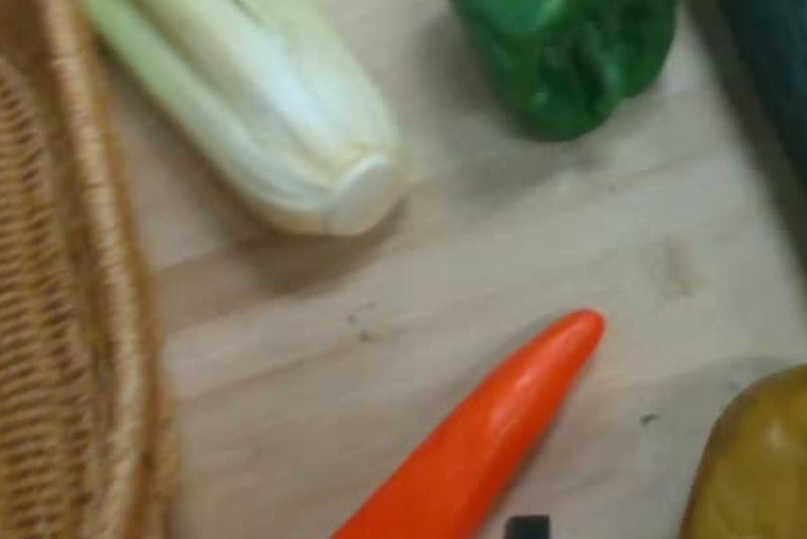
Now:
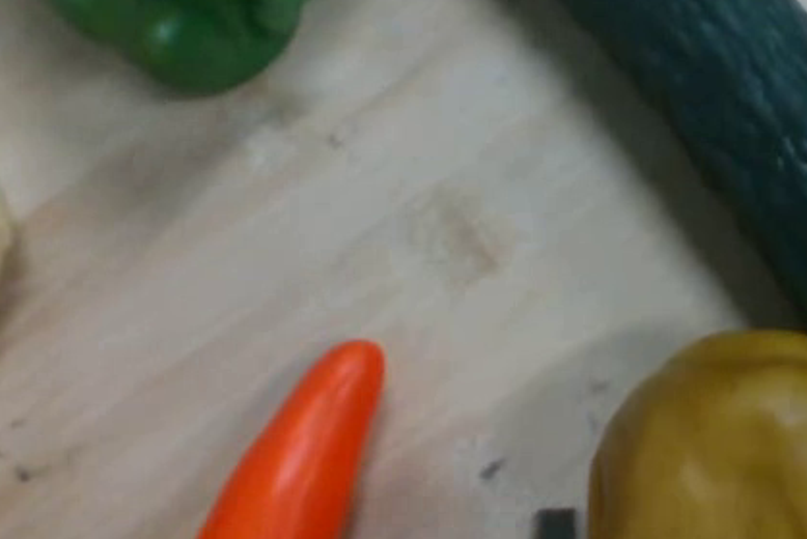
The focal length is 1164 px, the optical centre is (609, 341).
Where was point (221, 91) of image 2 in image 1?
[553, 141]
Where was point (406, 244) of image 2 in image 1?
[638, 264]
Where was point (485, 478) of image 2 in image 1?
[643, 422]
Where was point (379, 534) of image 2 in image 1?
[568, 435]
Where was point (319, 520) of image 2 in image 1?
[540, 409]
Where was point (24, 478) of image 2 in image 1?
[364, 339]
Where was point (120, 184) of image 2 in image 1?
[476, 180]
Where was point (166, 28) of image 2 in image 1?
[543, 95]
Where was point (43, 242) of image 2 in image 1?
[419, 202]
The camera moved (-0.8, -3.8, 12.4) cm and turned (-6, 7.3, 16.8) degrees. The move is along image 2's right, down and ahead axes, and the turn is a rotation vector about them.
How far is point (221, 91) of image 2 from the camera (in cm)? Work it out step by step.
In image 1: (553, 141)
Lens distortion: small
Without the rotation = (553, 141) rotated by (6, -7.3, -16.8) degrees = (325, 58)
Parallax in x = 325 − 221 = 104 px
Pixels from centre = 325 − 609 = -284 px
Depth = (focal length × move right − pixels from centre × move ahead) ÷ parallax = (1164 × (-0.8) − (-284) × 12.4) ÷ 104 = (-931.2 − (-3521.6)) ÷ 104 = 2590.4 ÷ 104 = 24.9 cm
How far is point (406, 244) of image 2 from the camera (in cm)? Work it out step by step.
In image 1: (638, 264)
Lens distortion: small
Without the rotation = (638, 264) rotated by (6, -7.3, -16.8) degrees = (449, 158)
Parallax in y = 158 − 244 = -86 px
Pixels from centre = 158 − 341 = -183 px
Depth = (focal length × move down − pixels from centre × move ahead) ÷ parallax = (1164 × (-3.8) − (-183) × 12.4) ÷ (-86) = (-4423.2 − (-2269.2)) ÷ (-86) = -2154 ÷ (-86) = 25.0 cm
